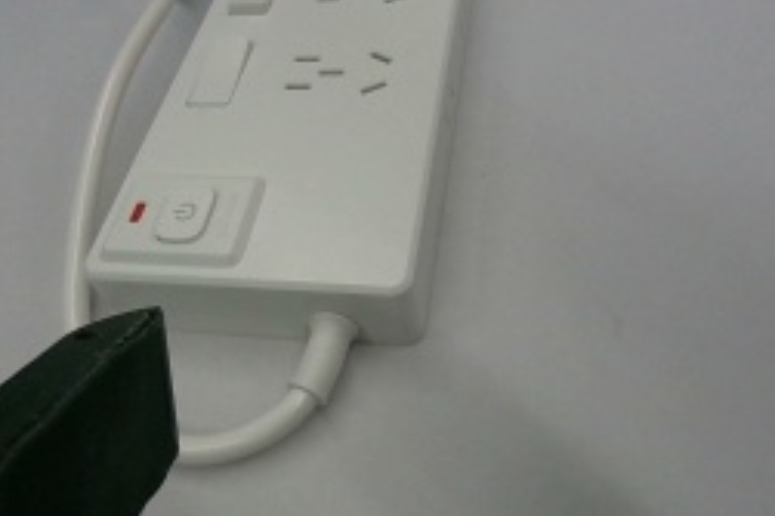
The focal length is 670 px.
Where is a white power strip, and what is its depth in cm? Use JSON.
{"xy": [273, 224], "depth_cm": 17.1}
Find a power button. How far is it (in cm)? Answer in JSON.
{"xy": [186, 211], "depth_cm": 17.2}
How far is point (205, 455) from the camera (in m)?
0.156
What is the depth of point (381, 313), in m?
0.164
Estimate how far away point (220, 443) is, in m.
0.156
